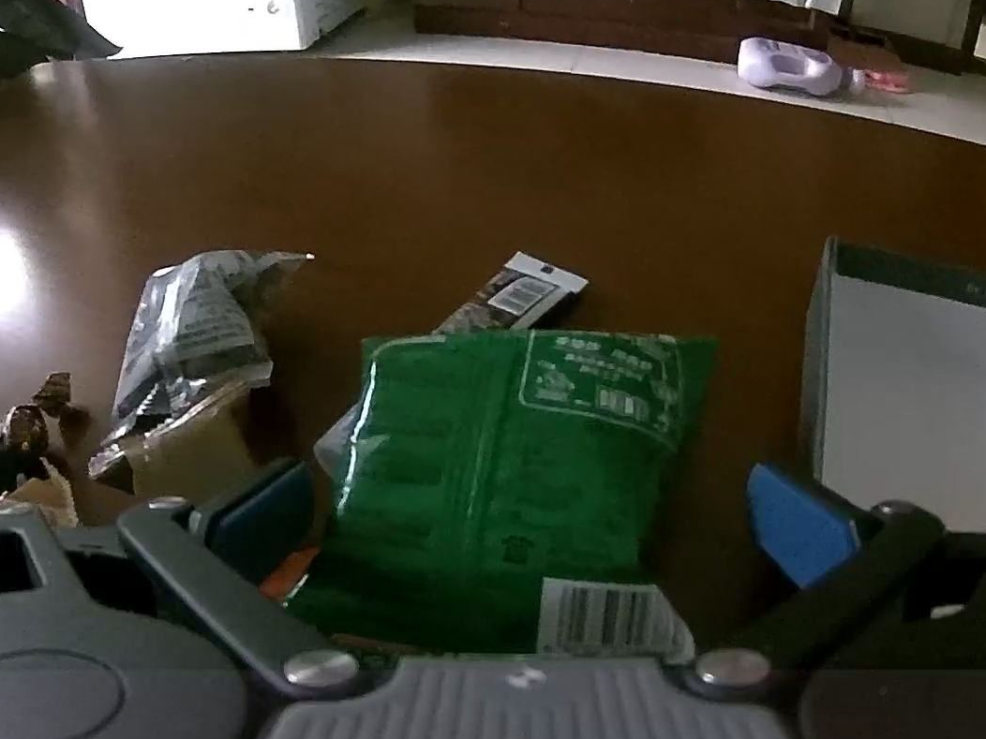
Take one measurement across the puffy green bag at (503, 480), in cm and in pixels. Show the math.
Physical size ≈ 6.7 cm
Opposite edges: (348, 435), (655, 525)
Size in pixels = √((655 - 348)² + (525 - 435)²) = 320 px
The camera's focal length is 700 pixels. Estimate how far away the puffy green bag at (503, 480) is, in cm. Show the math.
Distance from the camera = focal length · physical size / size in pixels = 700 · 6.7 / 320 = 14.7 cm
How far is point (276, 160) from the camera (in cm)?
39.9
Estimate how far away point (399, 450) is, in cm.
14.1
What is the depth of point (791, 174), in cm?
37.6
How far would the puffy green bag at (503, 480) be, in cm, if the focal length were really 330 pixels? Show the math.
Distance from the camera = focal length · physical size / size in pixels = 330 · 6.7 / 320 = 6.9 cm
